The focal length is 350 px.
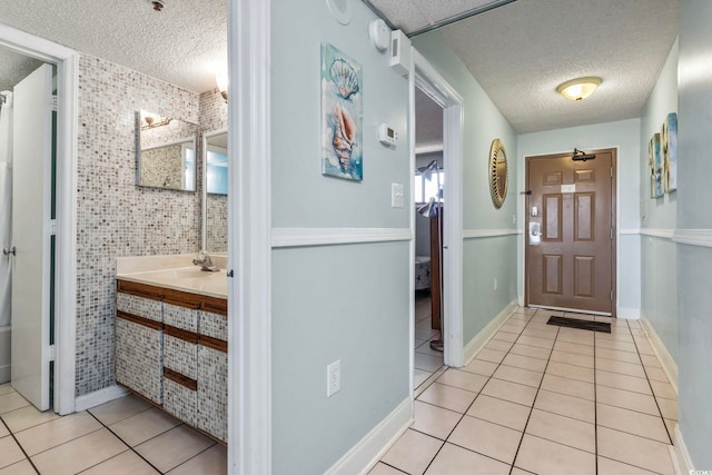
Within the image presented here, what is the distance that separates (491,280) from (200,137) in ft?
9.72

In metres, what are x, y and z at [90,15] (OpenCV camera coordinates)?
(-1.35, -1.13, 1.78)

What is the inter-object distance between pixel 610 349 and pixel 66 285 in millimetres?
4070

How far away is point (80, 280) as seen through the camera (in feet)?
6.74

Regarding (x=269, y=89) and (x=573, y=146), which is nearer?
(x=269, y=89)

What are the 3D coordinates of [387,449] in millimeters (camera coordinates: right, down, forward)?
(151, 1011, 1658)

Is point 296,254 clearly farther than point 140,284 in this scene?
No

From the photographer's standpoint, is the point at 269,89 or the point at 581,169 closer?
the point at 269,89

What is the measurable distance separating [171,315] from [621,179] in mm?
4848

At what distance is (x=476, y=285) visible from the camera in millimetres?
3072

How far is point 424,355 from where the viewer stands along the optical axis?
294cm

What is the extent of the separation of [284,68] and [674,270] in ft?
9.71

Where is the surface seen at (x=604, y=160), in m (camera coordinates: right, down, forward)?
(3.01, -0.93, 4.22)

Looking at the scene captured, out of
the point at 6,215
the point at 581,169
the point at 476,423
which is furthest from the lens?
the point at 581,169

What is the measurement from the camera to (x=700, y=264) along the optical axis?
1.28 meters

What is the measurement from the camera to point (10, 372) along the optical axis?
2.38m

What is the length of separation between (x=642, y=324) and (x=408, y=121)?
151 inches

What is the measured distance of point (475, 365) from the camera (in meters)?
2.71

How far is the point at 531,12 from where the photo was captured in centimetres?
213

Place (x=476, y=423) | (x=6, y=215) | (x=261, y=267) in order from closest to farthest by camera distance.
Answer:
(x=261, y=267)
(x=476, y=423)
(x=6, y=215)

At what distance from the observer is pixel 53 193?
2.04 metres

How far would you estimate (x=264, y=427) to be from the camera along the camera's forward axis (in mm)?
1083

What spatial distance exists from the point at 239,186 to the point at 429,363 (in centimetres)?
226
